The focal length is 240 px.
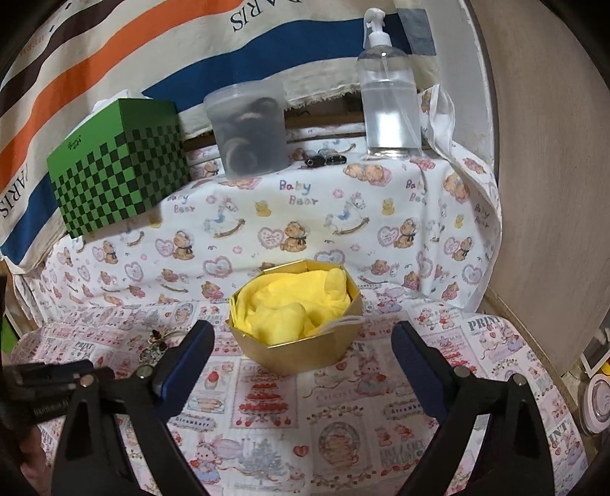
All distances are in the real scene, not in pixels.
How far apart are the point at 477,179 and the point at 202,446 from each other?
0.358 m

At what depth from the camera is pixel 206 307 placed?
0.896 ft

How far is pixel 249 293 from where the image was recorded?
9.05 inches

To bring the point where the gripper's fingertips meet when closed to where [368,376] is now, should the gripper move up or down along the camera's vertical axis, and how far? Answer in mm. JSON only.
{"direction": "down", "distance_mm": 60}

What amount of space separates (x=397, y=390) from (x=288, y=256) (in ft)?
0.589

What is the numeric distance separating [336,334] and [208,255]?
172 millimetres

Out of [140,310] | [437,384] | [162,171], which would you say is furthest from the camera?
[140,310]

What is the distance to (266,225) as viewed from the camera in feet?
0.808

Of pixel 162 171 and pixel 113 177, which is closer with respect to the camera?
pixel 113 177

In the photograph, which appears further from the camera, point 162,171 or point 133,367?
point 162,171

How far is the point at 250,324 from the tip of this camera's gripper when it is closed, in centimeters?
7.8

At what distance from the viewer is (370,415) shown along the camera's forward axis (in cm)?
13.6

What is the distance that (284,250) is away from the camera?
0.262 meters

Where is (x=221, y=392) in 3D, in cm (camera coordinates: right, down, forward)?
(-7.1, 11.7, 17.0)

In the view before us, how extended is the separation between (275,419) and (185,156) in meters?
0.348

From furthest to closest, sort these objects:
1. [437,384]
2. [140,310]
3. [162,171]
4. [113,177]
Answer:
[140,310] → [162,171] → [113,177] → [437,384]

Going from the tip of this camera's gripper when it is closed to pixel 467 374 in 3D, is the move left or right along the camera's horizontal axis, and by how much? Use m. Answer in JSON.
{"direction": "right", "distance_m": 0.058}

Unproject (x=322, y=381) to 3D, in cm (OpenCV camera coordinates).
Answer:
(1.5, 10.1, 17.1)

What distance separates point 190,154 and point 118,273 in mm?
206

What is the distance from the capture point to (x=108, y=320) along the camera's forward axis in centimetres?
25.9

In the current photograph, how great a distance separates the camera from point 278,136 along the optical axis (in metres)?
0.230

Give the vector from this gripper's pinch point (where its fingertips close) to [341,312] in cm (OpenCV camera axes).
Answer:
(3.6, 1.6, 8.8)

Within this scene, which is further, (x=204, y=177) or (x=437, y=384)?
(x=204, y=177)

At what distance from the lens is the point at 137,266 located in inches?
10.11

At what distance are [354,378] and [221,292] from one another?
198mm

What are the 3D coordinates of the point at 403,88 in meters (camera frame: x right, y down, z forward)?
(0.117, -0.197, 0.201)

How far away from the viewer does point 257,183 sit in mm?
221
